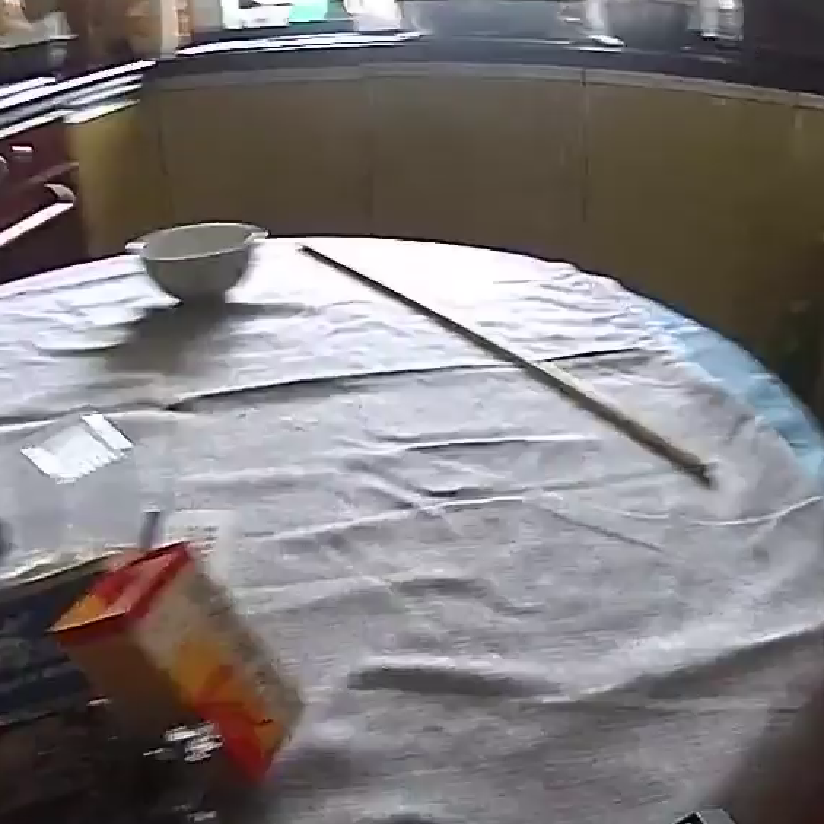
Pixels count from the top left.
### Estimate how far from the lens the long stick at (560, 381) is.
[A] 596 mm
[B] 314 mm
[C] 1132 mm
[A]

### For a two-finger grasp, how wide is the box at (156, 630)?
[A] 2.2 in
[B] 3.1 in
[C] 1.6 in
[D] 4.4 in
[A]

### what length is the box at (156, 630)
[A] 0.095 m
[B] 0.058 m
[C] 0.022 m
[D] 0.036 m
[A]

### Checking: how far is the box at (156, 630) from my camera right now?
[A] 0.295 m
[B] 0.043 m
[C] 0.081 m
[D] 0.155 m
[A]

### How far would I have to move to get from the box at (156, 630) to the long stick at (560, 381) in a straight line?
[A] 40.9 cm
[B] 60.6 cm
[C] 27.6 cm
[A]

